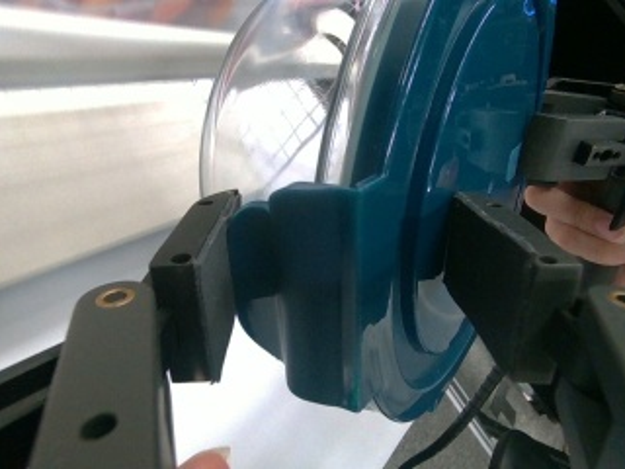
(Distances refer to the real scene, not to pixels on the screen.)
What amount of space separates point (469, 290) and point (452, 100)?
4.6cm

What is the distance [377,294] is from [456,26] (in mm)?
60

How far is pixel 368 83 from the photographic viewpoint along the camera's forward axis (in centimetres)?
8.6

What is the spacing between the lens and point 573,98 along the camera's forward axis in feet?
0.68

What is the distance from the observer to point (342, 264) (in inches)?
3.44

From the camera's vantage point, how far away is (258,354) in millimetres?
379

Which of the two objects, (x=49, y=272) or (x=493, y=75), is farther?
(x=49, y=272)

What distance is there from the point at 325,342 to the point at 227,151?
0.291ft

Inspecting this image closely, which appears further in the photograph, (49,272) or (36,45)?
(36,45)

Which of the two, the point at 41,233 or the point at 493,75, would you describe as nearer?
the point at 493,75

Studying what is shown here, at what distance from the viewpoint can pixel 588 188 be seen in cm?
23.0

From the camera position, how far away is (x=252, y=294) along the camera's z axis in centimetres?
9.9

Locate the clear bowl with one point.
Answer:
[270, 118]

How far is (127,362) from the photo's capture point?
0.199 feet

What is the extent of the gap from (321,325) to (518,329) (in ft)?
0.13

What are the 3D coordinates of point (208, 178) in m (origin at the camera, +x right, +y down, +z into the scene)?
(-0.040, -0.021, 0.162)

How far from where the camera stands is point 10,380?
0.07 meters

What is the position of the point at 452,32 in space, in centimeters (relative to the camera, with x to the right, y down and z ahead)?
(3.0, -4.3, 8.9)
